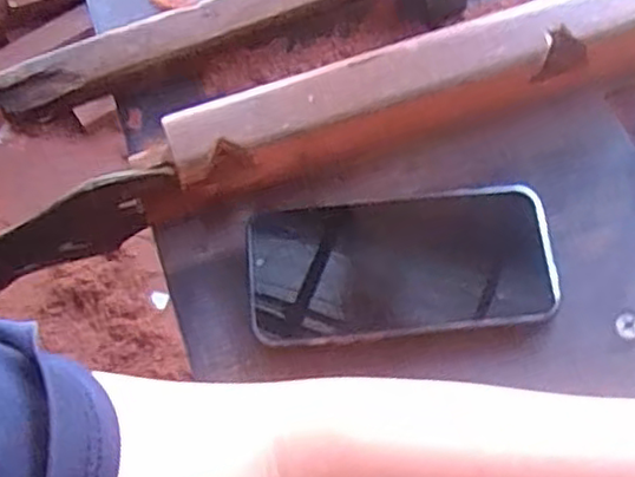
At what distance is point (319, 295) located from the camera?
40.2cm

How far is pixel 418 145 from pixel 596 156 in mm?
103

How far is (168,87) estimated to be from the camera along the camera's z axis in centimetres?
47.1

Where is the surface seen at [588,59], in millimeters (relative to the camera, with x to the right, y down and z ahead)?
(155, -102, 438)

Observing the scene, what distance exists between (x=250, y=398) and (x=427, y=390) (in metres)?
0.083

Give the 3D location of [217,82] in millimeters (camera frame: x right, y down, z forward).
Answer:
(-61, -95, 474)

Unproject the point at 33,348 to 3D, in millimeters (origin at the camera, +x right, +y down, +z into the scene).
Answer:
(-98, 38, 266)

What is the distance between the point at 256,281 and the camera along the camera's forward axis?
408mm

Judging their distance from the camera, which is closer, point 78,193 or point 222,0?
point 78,193

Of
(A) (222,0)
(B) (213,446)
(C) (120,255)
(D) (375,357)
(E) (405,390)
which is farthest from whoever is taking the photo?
(C) (120,255)

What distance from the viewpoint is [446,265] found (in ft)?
1.334

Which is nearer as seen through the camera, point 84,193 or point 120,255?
point 84,193

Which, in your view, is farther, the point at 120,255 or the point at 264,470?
the point at 120,255

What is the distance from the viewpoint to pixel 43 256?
46.9 centimetres

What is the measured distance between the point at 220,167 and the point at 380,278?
0.105m

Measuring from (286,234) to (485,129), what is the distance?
0.132 metres

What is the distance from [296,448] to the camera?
0.315 metres

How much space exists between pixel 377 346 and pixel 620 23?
23.0cm

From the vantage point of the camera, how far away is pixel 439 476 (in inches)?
12.51

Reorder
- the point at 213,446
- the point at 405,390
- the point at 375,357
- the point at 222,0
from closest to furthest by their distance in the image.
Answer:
the point at 213,446 < the point at 405,390 < the point at 375,357 < the point at 222,0

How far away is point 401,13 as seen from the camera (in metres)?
0.483

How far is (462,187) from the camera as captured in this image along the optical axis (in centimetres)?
42.8

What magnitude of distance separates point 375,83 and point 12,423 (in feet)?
0.849
